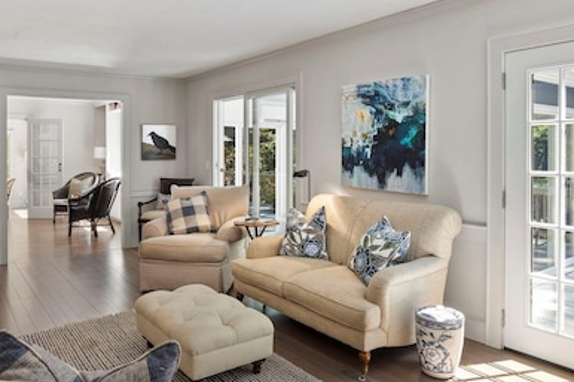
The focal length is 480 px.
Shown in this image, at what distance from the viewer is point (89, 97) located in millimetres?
6452

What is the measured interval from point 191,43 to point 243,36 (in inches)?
25.2

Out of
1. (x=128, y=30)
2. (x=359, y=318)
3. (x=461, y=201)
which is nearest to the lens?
(x=359, y=318)

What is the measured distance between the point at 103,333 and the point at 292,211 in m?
1.76

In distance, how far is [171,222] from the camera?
4.94m

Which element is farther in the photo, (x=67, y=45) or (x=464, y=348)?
(x=67, y=45)

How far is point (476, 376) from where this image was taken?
118 inches

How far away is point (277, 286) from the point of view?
3.53 metres

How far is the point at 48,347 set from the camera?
340cm

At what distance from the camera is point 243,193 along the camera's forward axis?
5.26m

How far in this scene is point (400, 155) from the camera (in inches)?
155

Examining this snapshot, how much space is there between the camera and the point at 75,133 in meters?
10.0

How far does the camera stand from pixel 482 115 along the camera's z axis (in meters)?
3.37

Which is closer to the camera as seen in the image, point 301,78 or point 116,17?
point 116,17

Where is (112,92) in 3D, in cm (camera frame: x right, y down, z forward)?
(-245, -138, 665)

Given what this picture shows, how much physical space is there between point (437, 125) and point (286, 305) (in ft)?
5.75

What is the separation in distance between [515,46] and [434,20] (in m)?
0.70

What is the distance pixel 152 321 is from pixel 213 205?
7.41 feet

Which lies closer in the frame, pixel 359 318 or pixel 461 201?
pixel 359 318

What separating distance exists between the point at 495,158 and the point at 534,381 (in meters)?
1.38

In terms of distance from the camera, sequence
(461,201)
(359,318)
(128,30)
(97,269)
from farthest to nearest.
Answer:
(97,269), (128,30), (461,201), (359,318)

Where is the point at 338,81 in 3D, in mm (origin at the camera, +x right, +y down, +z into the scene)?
(487, -1051, 4524)

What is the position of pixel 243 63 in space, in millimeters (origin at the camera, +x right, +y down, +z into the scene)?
(-542, -1581, 5830)
